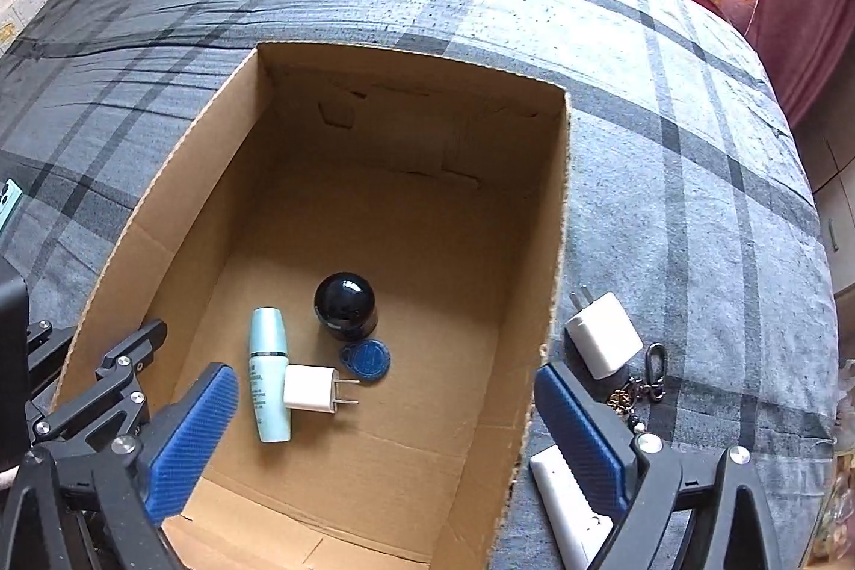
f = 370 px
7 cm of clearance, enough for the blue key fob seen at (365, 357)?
yes
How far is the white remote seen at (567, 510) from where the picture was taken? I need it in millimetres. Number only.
180
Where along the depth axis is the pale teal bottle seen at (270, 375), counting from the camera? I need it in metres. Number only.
0.214
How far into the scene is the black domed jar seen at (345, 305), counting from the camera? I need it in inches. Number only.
8.6
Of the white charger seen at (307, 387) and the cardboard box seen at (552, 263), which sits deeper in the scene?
white charger
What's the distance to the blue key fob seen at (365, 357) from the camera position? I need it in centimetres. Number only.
23.5
